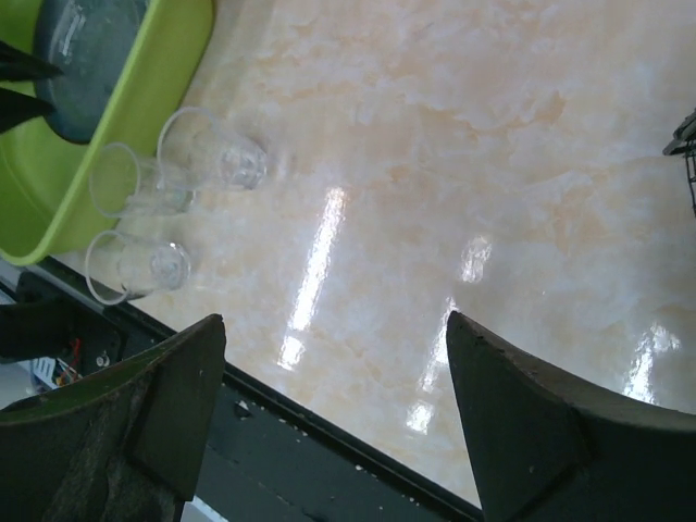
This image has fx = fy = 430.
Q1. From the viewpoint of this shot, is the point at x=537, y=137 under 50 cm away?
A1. yes

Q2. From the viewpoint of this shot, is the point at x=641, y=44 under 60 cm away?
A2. yes

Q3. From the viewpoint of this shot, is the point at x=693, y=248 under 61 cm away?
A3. yes

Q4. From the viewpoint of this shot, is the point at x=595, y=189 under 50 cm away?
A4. yes

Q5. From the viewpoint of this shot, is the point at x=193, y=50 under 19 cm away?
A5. no

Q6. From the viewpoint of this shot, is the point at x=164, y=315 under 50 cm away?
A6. yes

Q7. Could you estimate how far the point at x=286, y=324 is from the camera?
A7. approximately 37.0 cm

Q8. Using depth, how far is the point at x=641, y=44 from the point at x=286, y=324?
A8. approximately 32.0 cm

